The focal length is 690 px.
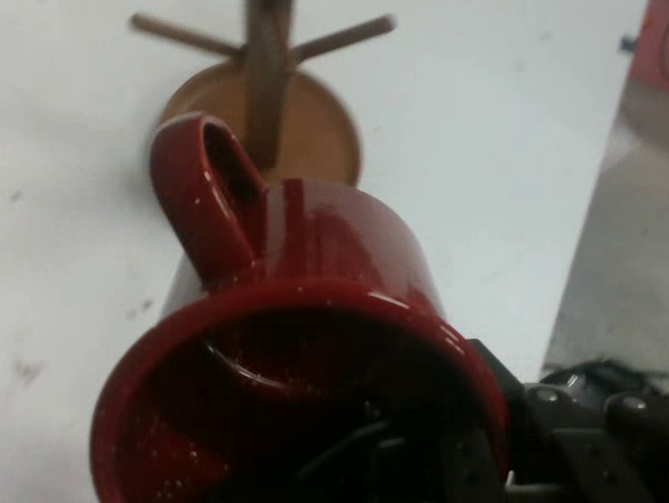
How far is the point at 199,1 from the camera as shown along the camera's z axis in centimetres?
55.1

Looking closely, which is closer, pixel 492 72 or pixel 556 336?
pixel 492 72

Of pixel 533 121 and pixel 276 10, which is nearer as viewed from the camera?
pixel 276 10

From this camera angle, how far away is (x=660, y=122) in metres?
1.290

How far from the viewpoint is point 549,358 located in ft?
3.733

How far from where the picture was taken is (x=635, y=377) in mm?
1102

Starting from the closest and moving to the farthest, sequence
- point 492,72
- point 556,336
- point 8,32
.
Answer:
point 8,32, point 492,72, point 556,336

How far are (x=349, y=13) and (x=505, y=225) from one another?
0.708ft

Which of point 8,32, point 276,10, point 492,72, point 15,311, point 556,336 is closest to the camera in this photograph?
point 276,10

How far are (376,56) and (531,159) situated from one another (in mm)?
151

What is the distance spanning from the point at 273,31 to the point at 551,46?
13.19 inches

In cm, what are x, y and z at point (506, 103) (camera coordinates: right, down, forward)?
(14.1, -12.2, 56.7)

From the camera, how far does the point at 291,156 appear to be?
1.681 ft

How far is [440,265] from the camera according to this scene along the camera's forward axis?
518 millimetres

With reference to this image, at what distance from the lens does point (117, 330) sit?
18.46 inches

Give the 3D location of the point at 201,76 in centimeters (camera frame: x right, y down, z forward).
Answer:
(-9.9, -13.1, 51.8)

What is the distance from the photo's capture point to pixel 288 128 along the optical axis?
519 millimetres

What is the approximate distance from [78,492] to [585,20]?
542mm

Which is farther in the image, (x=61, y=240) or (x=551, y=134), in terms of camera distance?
(x=551, y=134)

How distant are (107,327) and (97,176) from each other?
110mm

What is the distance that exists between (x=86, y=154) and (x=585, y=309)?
3.030 ft

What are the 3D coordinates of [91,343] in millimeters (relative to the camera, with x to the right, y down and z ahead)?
(-161, 61, 464)

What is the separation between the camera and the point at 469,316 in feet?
1.675
